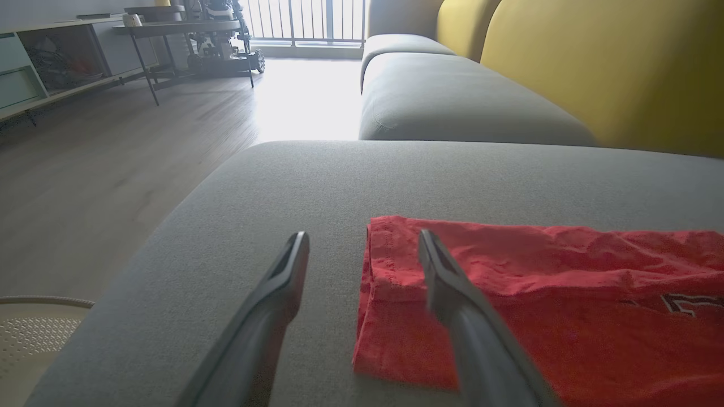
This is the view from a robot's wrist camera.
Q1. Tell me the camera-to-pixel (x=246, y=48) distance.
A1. 2.42m

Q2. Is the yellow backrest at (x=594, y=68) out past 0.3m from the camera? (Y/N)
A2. Y

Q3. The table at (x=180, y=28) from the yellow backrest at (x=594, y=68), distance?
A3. 2.19m

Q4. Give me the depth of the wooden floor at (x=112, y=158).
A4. 1.20m

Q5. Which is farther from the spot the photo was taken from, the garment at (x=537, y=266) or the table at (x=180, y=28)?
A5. the table

